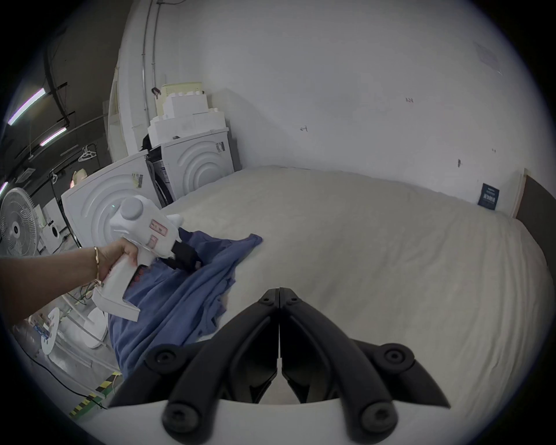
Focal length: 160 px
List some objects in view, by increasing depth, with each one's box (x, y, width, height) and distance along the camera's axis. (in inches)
blue cloth: [109, 228, 153, 149]; 8.9 in
white foam block: [163, 94, 46, 24]; 30.7 in
white washing machine: [153, 127, 81, 74]; 36.1 in

